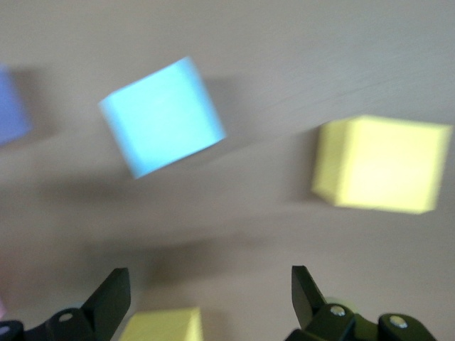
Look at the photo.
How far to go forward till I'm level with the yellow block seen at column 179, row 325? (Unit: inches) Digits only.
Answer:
2.5
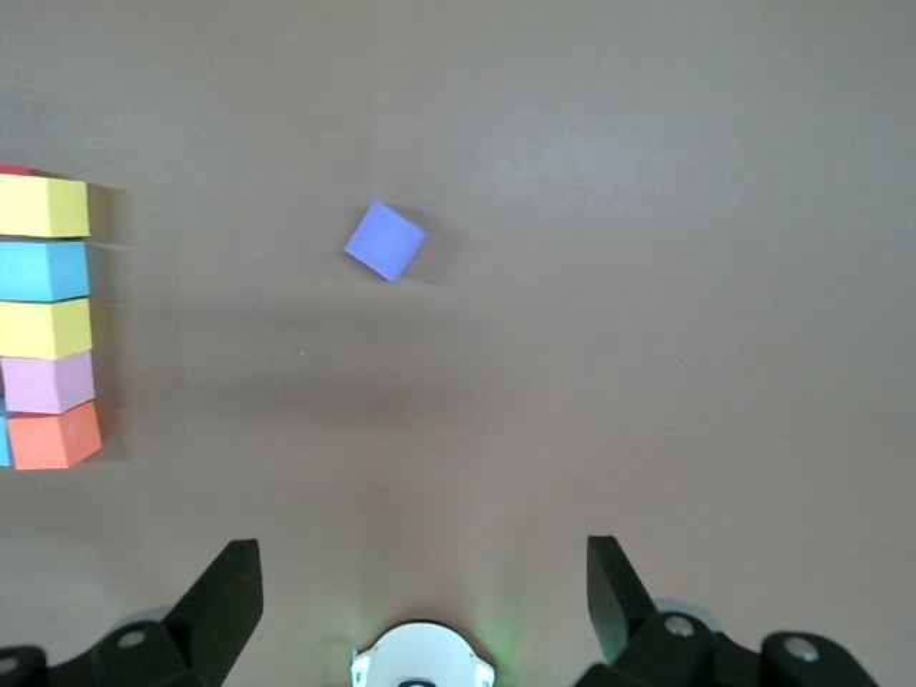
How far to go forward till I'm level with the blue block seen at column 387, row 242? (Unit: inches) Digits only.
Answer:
16.5
